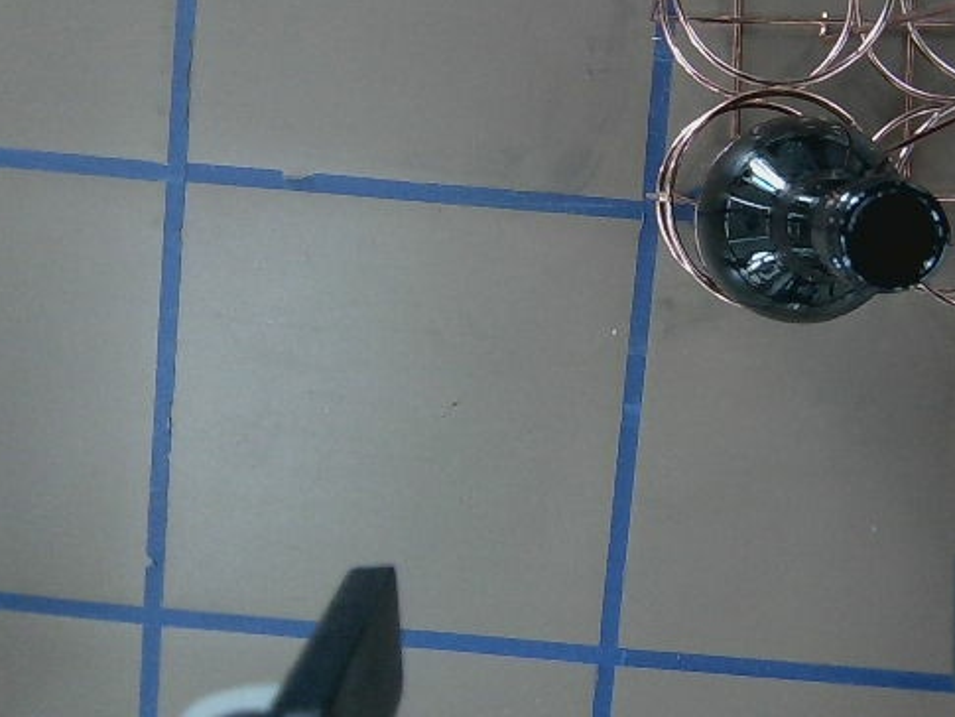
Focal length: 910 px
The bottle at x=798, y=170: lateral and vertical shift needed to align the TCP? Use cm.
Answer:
Needs 5.1cm to the right and 7.0cm up to point at the bottle at x=798, y=170.
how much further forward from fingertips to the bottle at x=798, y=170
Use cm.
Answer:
That'd be 14.1cm.
